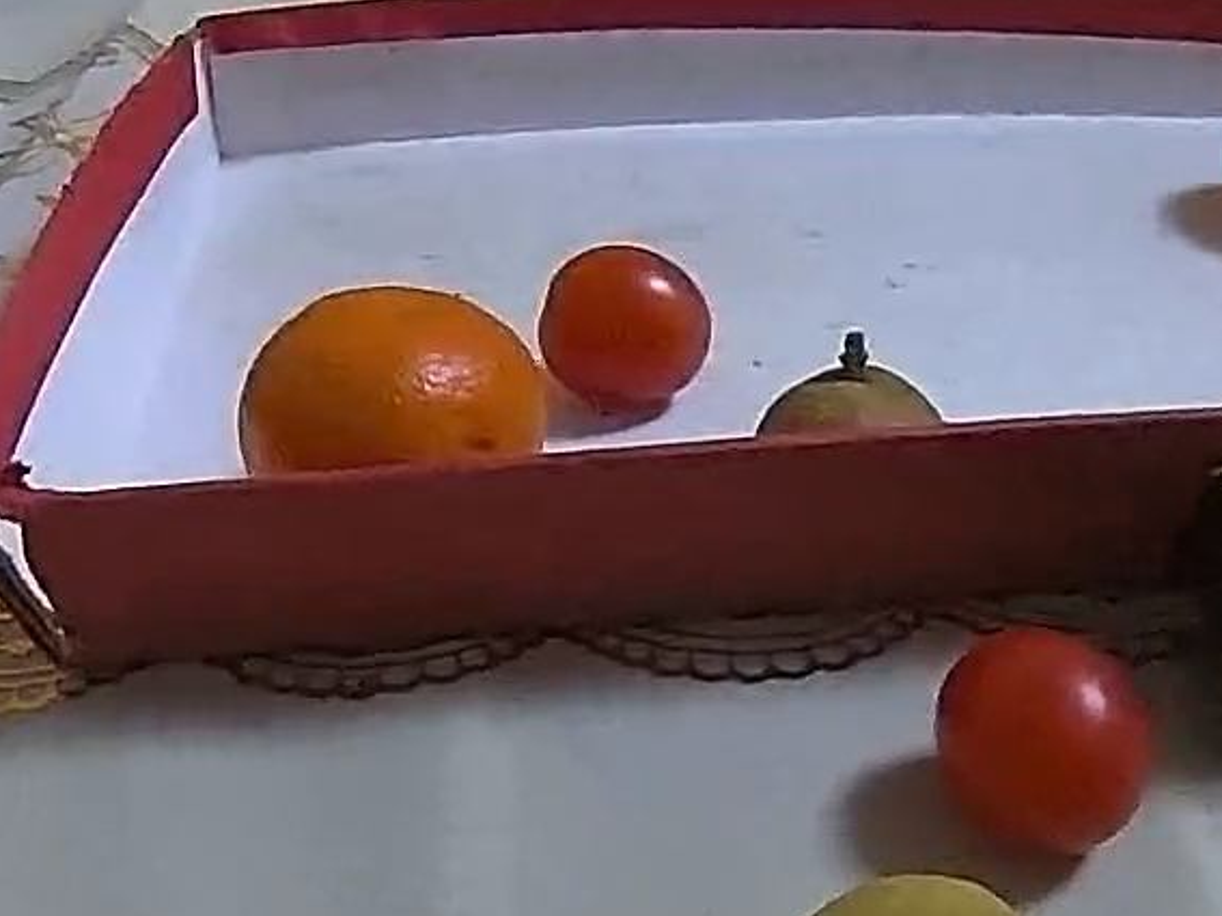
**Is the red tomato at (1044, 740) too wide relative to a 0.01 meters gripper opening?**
Yes

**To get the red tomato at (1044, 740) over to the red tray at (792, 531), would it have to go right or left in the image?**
Left

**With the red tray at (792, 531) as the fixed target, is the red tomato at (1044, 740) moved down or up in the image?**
Up

